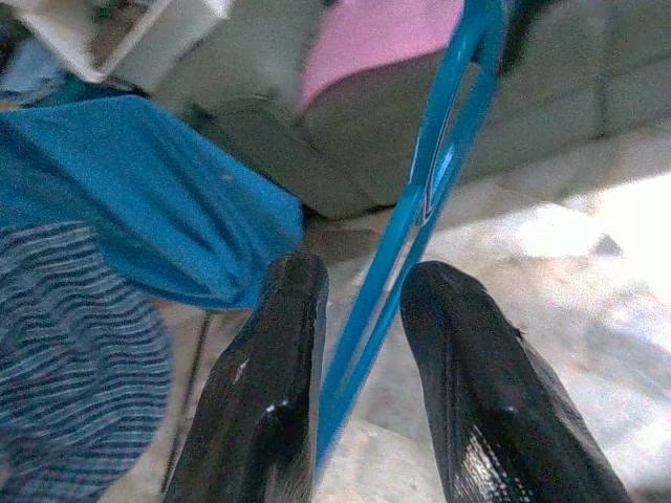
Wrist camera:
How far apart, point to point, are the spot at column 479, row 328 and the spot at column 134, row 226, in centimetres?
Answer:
79.6 cm.
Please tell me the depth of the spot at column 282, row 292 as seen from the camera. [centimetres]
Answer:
7.5 cm.
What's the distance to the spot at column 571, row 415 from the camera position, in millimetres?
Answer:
61 mm.
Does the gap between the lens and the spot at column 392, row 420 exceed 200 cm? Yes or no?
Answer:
No.
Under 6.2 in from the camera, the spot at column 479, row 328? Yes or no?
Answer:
Yes.
